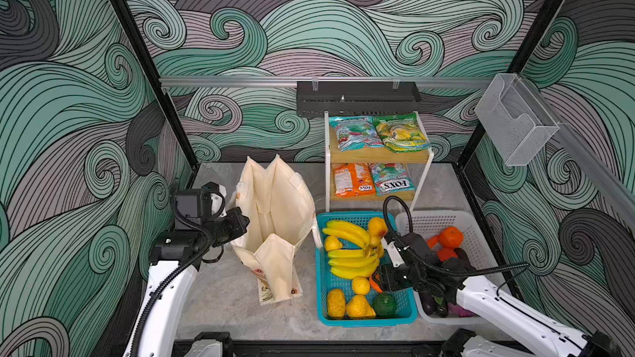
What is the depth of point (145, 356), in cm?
39.0
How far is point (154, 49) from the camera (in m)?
0.898
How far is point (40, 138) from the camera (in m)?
0.576
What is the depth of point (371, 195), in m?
0.915
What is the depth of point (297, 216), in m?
0.837
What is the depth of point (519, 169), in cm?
94.1
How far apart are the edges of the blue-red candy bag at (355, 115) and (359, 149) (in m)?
0.127
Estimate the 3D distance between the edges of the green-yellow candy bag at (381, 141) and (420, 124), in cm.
13.7
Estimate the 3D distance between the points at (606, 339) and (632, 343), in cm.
34.3
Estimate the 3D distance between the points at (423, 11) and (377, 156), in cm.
44.9
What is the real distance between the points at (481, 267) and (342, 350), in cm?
49.2
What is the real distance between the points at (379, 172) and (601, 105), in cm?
56.0
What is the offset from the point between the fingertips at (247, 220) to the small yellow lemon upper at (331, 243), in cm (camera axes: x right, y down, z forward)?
23.6, 10.0, 18.6
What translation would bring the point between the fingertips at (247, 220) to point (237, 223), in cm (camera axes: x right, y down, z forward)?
0.2, -0.5, -10.8
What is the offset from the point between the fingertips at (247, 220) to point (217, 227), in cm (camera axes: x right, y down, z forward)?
-3.1, -0.2, -14.6
